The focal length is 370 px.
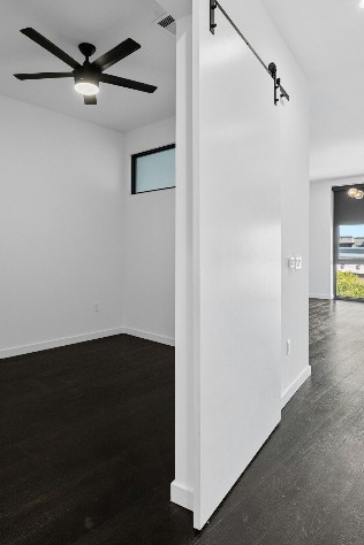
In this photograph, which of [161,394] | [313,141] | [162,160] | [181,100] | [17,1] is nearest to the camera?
[181,100]

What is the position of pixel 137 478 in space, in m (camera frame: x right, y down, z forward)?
(-0.23, 1.06, 1.99)

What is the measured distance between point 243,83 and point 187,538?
215 cm

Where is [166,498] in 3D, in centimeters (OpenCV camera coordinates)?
(-8, 107, 184)

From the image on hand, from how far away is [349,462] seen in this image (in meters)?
2.15

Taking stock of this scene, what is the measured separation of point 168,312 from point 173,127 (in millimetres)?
2331

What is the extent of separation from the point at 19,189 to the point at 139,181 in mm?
1662

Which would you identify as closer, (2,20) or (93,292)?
(2,20)

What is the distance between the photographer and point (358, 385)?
10.8 ft

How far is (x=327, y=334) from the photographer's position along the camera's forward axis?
17.4 feet

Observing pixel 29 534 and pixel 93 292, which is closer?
pixel 29 534

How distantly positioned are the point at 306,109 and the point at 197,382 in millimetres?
2916

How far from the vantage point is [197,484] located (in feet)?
5.32

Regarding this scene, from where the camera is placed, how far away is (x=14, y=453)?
2.22m

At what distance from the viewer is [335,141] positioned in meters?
5.70

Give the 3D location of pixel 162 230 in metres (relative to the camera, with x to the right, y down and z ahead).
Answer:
(-0.25, -0.56, 4.74)

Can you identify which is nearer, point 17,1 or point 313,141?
point 17,1

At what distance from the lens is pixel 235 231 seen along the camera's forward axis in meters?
1.86

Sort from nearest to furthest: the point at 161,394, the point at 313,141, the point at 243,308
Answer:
the point at 243,308
the point at 161,394
the point at 313,141

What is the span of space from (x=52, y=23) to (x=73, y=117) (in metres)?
1.98

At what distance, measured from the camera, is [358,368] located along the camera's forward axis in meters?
3.76

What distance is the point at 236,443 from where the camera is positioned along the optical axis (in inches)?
75.9

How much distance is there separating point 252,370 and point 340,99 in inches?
134
